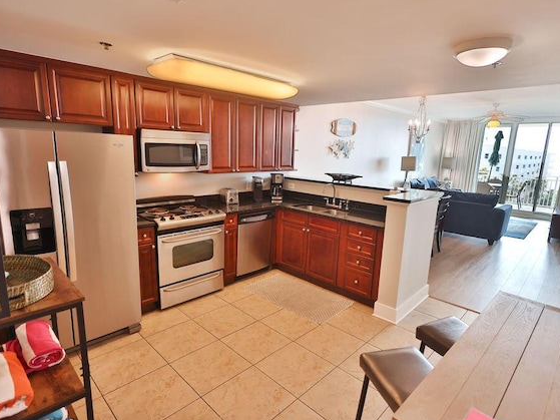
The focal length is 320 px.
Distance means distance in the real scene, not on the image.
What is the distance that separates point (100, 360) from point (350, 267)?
2455 millimetres

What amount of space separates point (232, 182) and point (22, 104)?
2.36 metres

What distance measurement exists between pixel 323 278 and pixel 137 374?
7.10 feet

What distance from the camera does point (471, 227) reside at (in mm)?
5941

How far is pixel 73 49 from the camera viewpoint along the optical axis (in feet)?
7.50

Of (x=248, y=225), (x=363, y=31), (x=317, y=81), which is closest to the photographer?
(x=363, y=31)

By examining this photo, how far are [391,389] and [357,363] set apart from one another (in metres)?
1.19

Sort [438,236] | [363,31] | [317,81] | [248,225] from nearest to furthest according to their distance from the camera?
[363,31]
[317,81]
[248,225]
[438,236]

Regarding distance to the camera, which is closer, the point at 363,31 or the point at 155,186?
the point at 363,31

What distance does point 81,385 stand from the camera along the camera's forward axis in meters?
1.25

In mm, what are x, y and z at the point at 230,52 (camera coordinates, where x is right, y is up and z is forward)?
(-357, 1148, 2317)

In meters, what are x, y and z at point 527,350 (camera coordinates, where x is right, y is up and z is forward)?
(1.03, -0.58, 1.30)

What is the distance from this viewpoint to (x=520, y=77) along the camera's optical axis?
2675mm

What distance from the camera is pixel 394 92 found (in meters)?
3.54

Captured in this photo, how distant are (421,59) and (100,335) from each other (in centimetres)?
332

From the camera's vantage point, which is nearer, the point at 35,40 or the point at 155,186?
the point at 35,40

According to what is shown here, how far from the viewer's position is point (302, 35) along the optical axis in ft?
6.32

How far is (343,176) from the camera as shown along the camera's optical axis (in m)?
3.99

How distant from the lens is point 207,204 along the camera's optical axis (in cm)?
402

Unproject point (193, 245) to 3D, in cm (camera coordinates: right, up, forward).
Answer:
(-89, -36, 328)

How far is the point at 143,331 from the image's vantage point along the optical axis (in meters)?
2.85

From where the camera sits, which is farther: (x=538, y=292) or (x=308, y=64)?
(x=538, y=292)

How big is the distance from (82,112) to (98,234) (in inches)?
40.5
